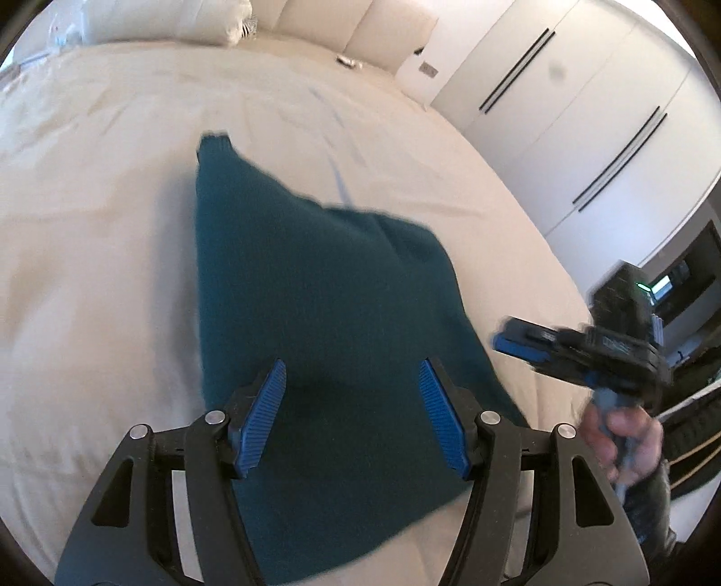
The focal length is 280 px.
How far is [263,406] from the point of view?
0.089 meters

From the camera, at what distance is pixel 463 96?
2.063 metres

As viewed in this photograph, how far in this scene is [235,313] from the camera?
5.35 inches

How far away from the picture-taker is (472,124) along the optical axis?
2071mm

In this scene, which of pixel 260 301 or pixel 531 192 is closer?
pixel 260 301

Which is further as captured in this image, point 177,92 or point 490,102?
point 490,102

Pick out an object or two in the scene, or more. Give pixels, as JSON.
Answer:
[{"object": "cream bed", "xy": [90, 203]}, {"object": "padded headboard", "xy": [360, 22]}, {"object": "dark teal knitted garment", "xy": [325, 293]}]

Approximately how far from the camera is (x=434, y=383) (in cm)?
10.4

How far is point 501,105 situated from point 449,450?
271.8 centimetres

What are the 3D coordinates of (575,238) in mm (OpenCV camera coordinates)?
(1623, -383, 1532)

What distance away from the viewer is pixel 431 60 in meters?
1.589

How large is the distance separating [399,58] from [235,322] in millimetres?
2175

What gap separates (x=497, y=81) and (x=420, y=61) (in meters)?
0.827

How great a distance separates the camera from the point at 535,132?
162.3 centimetres

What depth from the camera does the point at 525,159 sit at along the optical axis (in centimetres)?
175.8

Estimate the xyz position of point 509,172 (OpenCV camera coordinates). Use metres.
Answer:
(1.293, -0.981, 1.899)

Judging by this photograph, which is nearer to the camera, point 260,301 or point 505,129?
point 260,301

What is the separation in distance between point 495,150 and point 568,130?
0.709 meters
